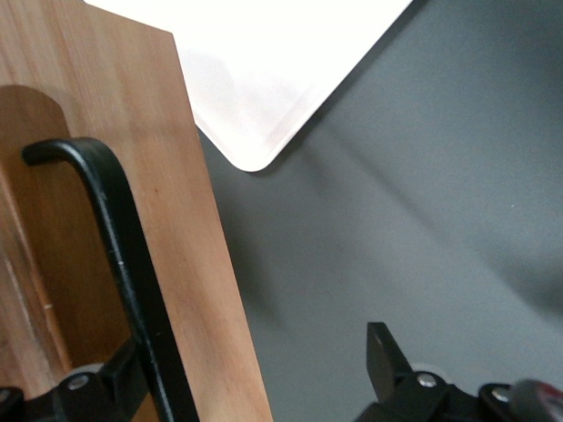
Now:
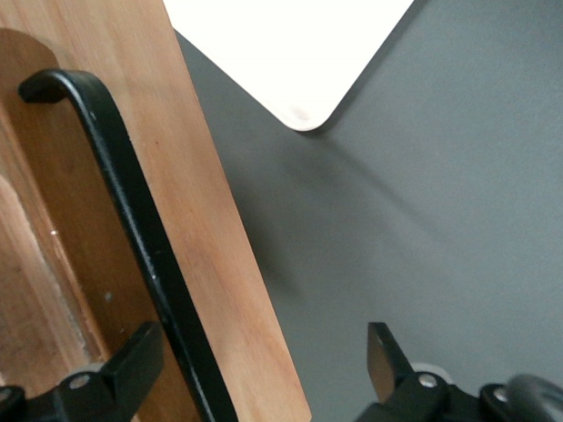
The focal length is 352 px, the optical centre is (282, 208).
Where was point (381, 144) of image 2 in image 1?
[317, 192]
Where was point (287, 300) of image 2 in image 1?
hidden
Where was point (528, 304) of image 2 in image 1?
[434, 352]
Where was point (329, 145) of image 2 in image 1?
[271, 187]
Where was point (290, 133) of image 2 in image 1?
[236, 170]
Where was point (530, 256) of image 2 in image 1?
[438, 310]
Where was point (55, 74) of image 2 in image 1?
moved
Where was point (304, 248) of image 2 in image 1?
[242, 278]
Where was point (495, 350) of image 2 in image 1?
hidden
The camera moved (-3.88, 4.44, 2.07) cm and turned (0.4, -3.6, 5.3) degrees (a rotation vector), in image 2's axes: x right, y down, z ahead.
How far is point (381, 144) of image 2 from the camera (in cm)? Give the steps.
Same point in image 1: (317, 192)
Lens distortion: small
Without the rotation = (317, 192) rotated by (-0.4, 3.6, -5.3) degrees = (338, 190)
Parallax in y = 190 - 144 = 46 px
Pixels from centre = 190 - 208 = -18 px
Depth = (focal length · move down - pixels from centre · move ahead) / parallax = (352 · 4.44 - (-18) · 2.07) / 46 = (1562.88 - (-37.26)) / 46 = 1600.14 / 46 = 34.8 cm
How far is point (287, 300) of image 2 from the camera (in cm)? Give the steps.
Same point in image 1: hidden, so can't triangulate
Estimated depth ≈ 44.3 cm
